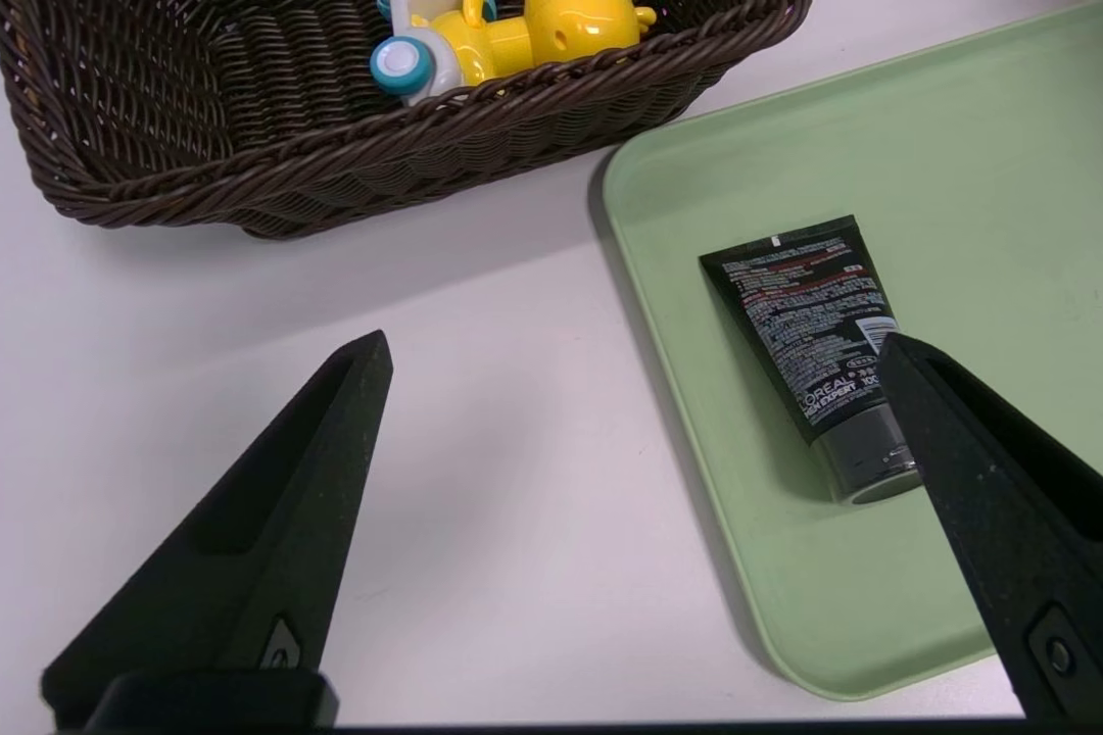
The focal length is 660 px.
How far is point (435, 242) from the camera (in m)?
0.33
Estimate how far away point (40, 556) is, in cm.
29.7
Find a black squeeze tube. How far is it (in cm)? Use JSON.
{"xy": [798, 284], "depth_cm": 29.6}
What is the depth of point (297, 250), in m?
0.33
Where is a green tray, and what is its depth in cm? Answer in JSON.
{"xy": [1024, 151], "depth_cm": 32.5}
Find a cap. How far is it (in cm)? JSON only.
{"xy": [861, 447], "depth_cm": 24.8}
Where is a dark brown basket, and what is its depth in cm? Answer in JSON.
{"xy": [203, 113], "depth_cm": 32.4}
